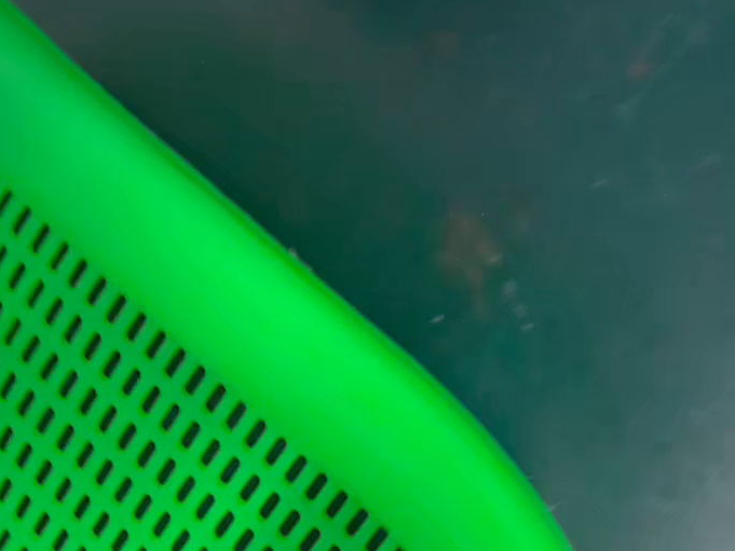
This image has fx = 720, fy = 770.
Need depth of point (529, 286) from the camera. (Unit: cm) Tell me briefly. It's about 18.0 cm away.
What's the camera depth reading for point (409, 221) in cm? Tell me briefly. About 19.0 cm from the camera.
Point (51, 422) vs point (662, 191): is the first one farther from the camera? yes
